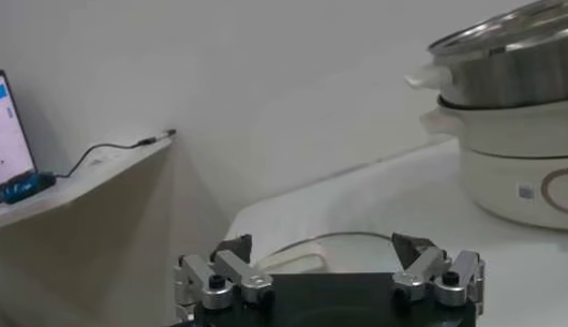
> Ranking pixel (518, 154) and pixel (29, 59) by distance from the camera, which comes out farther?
pixel (29, 59)
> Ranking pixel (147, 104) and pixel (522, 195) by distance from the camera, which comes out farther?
pixel (147, 104)
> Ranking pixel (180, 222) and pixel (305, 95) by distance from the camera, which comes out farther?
pixel (180, 222)
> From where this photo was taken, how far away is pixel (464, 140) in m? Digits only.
0.422
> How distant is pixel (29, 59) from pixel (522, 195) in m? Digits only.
0.973
